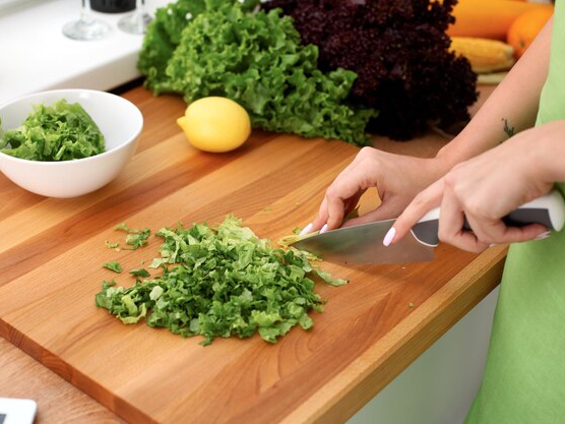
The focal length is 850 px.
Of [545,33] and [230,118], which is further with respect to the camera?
[230,118]

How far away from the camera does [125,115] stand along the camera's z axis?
4.69 feet

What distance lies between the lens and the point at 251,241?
1.21 meters

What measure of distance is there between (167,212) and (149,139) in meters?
0.24

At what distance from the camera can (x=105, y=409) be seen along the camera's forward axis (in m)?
1.01

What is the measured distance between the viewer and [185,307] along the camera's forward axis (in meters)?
1.08

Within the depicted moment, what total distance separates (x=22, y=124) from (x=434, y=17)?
0.74m

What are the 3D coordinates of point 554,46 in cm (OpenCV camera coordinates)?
(31, -19, 96)

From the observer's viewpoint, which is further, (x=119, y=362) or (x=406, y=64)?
(x=406, y=64)

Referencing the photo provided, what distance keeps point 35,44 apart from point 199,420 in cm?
99

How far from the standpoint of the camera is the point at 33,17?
1.76 m

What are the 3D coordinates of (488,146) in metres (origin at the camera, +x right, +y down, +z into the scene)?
(0.30, -0.09, 1.22)

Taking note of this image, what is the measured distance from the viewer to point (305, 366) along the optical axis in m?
1.02

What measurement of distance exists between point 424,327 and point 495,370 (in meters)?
0.13

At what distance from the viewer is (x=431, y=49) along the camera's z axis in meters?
1.50

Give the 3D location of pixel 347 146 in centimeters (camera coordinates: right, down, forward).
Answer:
(11, -12, 150)

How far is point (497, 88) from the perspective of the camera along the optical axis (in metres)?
1.21

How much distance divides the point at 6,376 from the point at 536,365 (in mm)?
657

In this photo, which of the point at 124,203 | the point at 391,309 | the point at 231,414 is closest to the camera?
the point at 231,414

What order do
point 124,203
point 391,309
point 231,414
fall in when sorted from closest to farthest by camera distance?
point 231,414 → point 391,309 → point 124,203

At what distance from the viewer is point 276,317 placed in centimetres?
107

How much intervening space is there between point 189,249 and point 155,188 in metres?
0.24

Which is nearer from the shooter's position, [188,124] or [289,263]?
[289,263]
